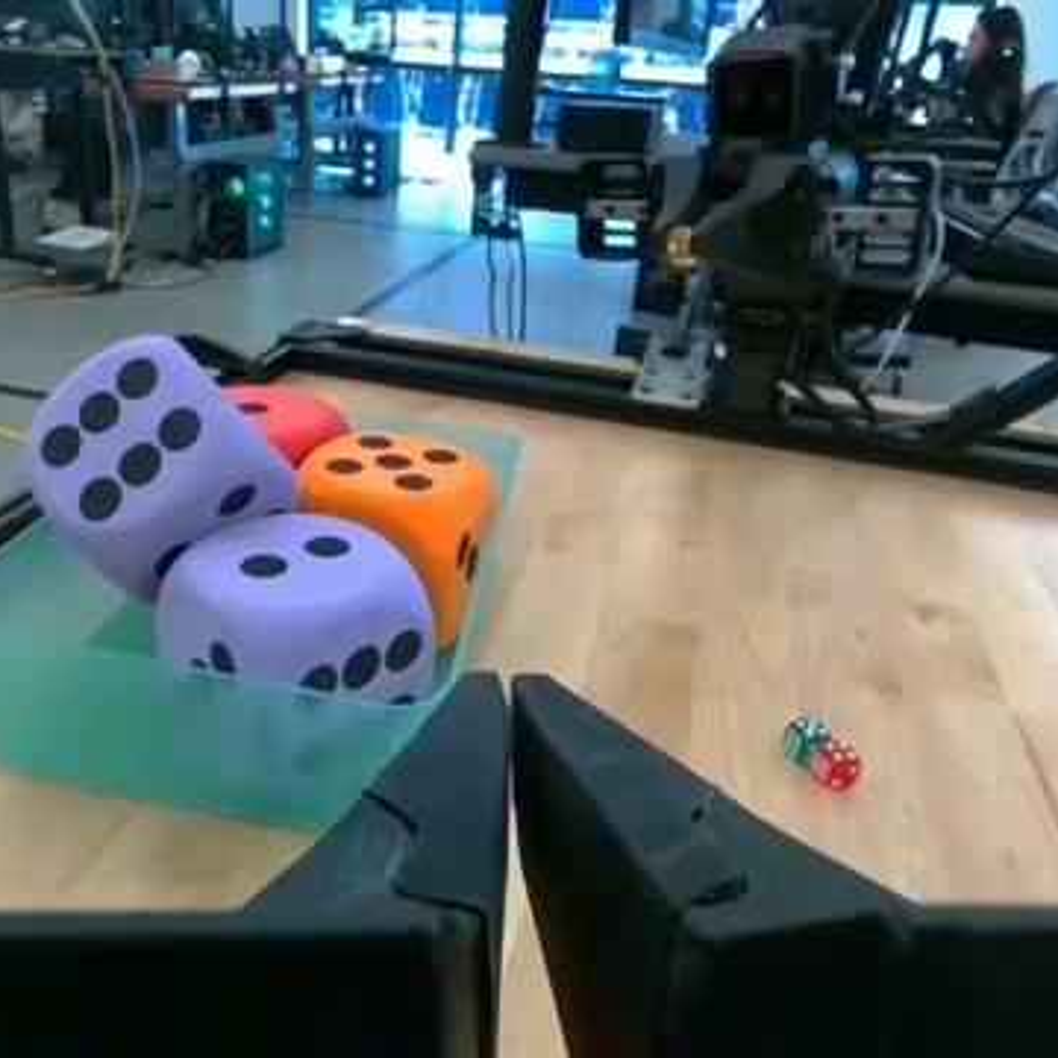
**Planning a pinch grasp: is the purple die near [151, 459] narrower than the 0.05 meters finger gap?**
No.

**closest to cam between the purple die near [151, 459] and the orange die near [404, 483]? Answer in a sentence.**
The nearer to the camera, of the purple die near [151, 459] and the orange die near [404, 483], is the purple die.

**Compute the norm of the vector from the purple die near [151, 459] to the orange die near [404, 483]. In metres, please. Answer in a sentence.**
A string stretched from the purple die near [151, 459] to the orange die near [404, 483] would measure 0.114 meters.

